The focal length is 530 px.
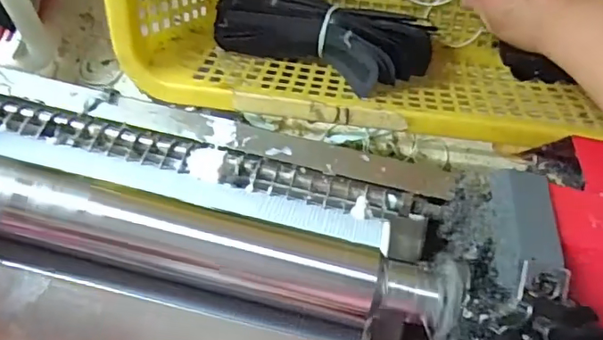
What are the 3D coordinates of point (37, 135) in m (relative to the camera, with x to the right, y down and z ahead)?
(-0.185, -0.025, 0.378)

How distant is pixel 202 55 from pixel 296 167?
0.178 m

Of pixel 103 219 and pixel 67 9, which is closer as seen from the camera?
pixel 103 219

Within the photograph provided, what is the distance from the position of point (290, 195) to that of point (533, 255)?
16.7 cm

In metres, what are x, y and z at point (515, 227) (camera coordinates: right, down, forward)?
(0.105, 0.028, 0.255)

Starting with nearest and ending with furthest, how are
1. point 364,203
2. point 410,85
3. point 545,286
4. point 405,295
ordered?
point 545,286
point 405,295
point 364,203
point 410,85

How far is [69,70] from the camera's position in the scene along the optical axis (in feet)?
1.837

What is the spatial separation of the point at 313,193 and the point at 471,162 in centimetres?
22.1

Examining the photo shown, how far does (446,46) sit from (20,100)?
38.5 centimetres

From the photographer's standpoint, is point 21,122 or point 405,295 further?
point 21,122

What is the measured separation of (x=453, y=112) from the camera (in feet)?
1.422

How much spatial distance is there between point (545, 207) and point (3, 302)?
0.328 meters

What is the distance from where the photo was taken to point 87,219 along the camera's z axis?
303 millimetres

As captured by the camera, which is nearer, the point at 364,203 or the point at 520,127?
the point at 364,203

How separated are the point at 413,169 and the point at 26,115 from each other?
28.7 cm

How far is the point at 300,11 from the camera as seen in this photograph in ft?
1.586

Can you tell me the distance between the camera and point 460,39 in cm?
52.0

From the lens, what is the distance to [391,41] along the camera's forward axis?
1.480 ft

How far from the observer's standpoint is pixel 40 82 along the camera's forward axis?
1.365 ft

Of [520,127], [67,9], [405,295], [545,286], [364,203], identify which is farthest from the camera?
[67,9]

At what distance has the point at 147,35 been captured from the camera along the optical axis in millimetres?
454

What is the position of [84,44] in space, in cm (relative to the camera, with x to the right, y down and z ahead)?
(-22.9, -13.3, 56.0)

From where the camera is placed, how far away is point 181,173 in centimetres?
36.6
